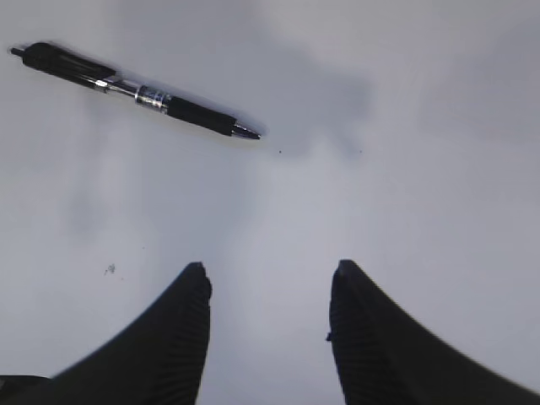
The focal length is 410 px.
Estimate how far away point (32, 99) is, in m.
0.245
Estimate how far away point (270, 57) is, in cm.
23.7
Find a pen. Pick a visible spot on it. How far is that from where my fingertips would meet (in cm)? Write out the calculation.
Where the fingertips would meet: pixel (267, 274), depth ≈ 12.1 cm
Pen: pixel (44, 56), depth ≈ 23.3 cm
Ahead = object depth - fingertip depth = 23.3 - 12.1 = 11.2 cm
Right of the fingertips ≈ -12.5 cm
Down from the fingertips ≈ -9.8 cm
Total distance = √(ahead² + right² + down²) = √(11.2² + (-12.5)² + (-9.8)²) = 19.4 cm
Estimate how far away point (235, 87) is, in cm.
24.1
